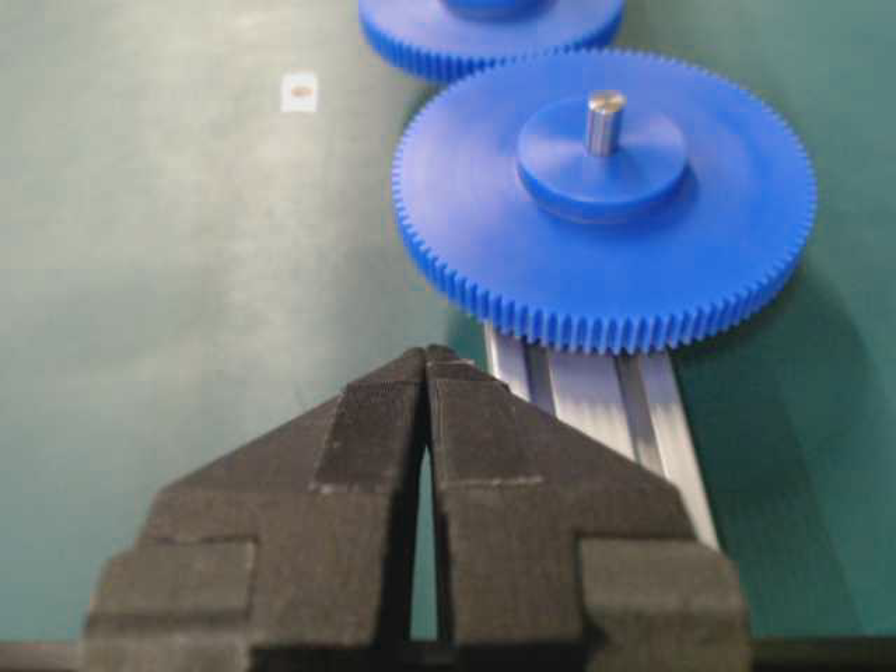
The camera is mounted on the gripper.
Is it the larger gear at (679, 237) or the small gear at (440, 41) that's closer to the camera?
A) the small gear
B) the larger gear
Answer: B) the larger gear
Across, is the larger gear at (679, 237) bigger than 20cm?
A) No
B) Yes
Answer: A) No
